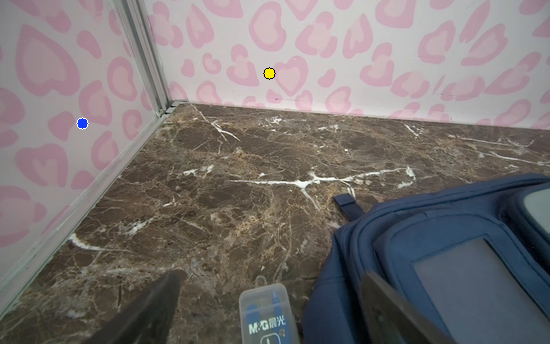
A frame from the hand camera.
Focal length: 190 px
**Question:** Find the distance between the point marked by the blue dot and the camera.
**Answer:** About 29.5 centimetres

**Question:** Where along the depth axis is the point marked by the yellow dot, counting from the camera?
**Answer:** About 41.0 centimetres

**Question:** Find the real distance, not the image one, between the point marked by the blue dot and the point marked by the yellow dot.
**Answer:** About 33.5 centimetres

